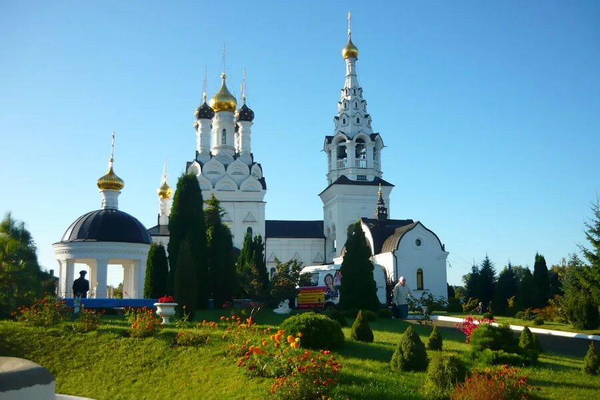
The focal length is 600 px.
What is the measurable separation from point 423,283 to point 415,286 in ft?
2.40

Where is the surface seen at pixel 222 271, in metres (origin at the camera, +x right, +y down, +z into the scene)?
(-3.08, 2.82, 23.81)

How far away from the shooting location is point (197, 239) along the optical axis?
22.6 metres

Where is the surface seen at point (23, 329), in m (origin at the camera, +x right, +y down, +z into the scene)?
(-6.68, 3.12, 14.52)

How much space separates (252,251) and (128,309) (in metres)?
18.4

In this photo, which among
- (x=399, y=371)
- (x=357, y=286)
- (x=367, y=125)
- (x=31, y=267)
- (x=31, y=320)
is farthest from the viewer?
(x=367, y=125)

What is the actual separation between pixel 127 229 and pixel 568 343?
20.8 metres

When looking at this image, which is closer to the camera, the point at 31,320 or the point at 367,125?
the point at 31,320

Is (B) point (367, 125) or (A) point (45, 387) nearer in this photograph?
(A) point (45, 387)

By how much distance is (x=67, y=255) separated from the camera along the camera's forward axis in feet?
93.4

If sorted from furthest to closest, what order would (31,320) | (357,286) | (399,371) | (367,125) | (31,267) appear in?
(367,125) > (357,286) > (31,267) > (31,320) > (399,371)

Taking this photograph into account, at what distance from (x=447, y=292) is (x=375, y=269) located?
1182cm

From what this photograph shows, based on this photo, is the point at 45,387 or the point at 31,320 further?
the point at 31,320

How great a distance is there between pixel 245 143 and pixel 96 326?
46089mm

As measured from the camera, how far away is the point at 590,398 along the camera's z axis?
372 inches

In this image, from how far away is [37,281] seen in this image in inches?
728

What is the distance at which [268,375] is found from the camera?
33.8 ft

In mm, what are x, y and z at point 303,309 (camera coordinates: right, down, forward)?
(153, 4589, 25125)

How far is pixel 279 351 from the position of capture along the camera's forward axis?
34.7 feet

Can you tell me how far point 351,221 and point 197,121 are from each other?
18430 mm

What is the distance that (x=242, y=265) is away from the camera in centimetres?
3416

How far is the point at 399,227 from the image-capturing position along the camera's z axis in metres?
42.1

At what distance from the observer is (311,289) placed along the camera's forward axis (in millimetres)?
25453
